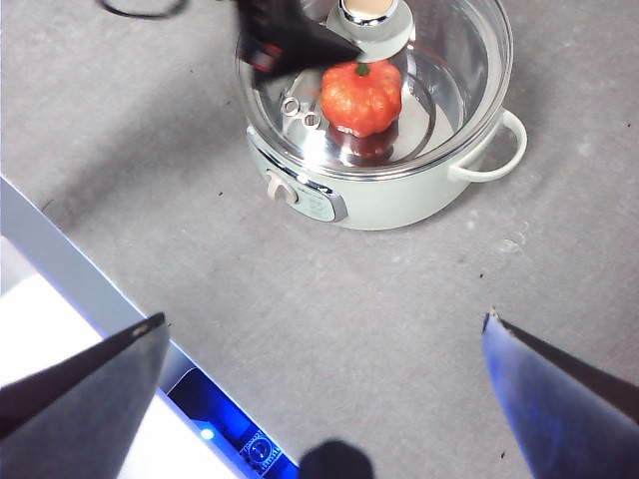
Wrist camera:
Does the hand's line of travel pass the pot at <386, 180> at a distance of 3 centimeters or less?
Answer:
No.
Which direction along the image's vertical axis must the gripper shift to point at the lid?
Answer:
Up.
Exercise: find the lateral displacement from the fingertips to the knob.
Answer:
Left: 4.4 centimeters.
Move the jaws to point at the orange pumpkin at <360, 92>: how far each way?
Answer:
Right: 3.2 centimeters and up: 4.7 centimeters.
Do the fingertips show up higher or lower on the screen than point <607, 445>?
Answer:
Higher.
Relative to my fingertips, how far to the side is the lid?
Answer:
Right: 12.2 centimeters.
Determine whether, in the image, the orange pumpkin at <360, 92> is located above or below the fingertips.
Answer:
Above.
